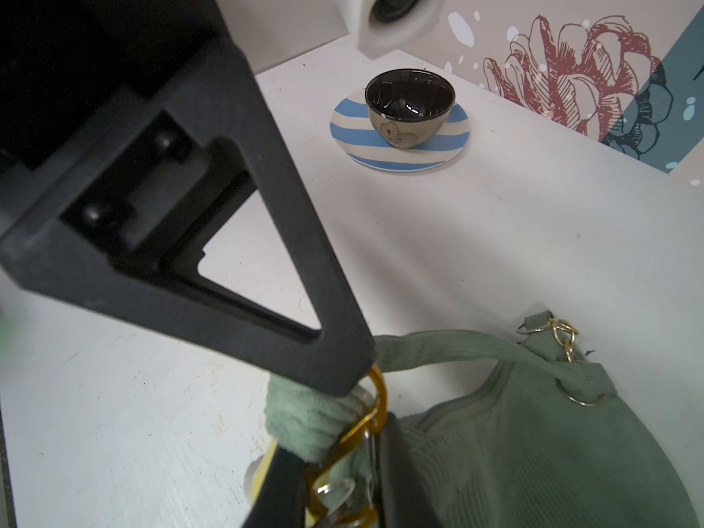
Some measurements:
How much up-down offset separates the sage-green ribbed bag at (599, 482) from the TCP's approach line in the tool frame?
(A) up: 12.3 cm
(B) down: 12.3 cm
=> B
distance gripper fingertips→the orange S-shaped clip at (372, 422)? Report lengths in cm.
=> 1.6 cm
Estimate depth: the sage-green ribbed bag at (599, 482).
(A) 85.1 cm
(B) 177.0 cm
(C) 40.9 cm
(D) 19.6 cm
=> D
